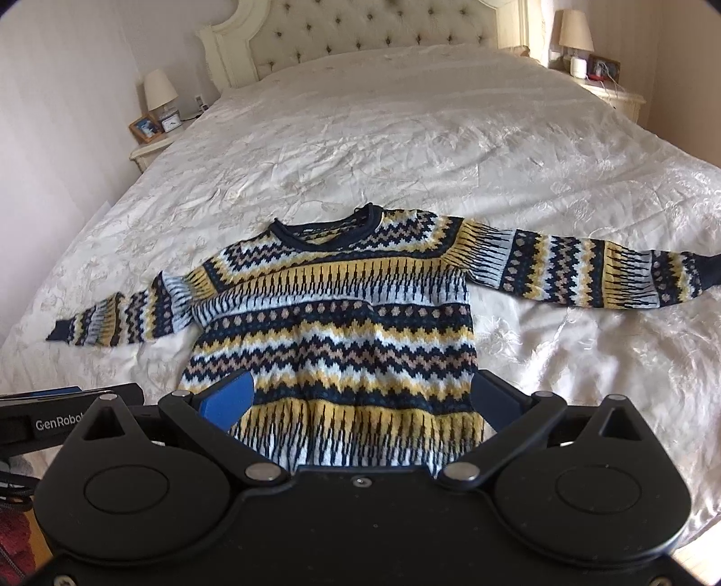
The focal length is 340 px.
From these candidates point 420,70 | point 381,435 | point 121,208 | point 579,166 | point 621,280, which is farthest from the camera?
point 420,70

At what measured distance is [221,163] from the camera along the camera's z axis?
32.84 inches

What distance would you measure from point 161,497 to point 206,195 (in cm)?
80.7

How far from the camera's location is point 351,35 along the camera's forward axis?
1.316m

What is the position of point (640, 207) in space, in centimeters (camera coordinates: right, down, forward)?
(44.2, -14.8, 39.2)

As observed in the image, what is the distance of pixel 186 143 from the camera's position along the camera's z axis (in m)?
1.032

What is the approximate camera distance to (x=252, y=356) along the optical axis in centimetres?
40.4

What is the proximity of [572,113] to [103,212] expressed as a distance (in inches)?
82.19

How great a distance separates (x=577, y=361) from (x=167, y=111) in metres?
2.201

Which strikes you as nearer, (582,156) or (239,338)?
(239,338)

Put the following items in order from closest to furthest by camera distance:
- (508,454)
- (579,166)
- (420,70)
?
(508,454), (579,166), (420,70)

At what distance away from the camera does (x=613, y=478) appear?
4.5 centimetres

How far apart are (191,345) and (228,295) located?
0.093m

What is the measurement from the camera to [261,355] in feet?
1.322

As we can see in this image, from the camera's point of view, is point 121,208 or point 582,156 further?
point 121,208

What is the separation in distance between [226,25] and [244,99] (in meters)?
0.583

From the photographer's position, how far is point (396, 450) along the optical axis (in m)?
0.300

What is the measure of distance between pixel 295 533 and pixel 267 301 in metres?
0.409

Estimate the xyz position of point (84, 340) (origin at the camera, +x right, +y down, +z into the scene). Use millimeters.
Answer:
(-532, 79, 464)

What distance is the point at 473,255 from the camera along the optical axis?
0.451m

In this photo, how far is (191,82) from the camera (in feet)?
4.968

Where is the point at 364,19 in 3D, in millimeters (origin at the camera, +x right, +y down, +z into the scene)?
(-10, -1396, 1247)

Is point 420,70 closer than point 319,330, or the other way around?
point 319,330
